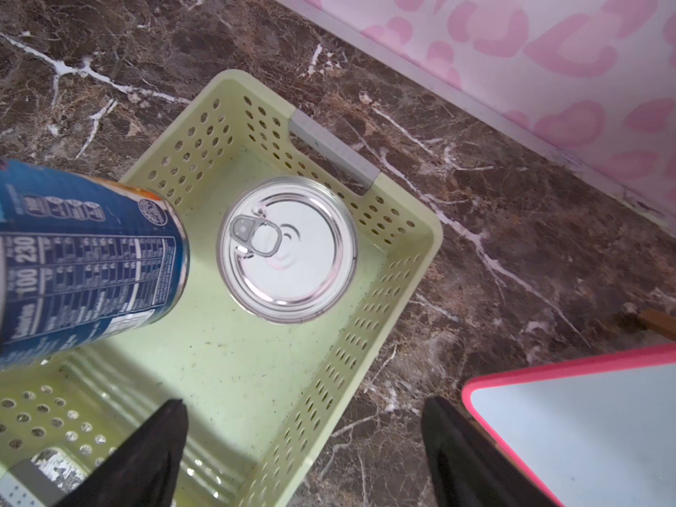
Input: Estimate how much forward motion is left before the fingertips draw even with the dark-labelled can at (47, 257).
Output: 0.015 m
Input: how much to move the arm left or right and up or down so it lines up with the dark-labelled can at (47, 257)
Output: 0.080 m to the left, then 0.048 m up
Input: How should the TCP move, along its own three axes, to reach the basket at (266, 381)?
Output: 0.033 m to the left, then 0.127 m down, then 0.123 m forward
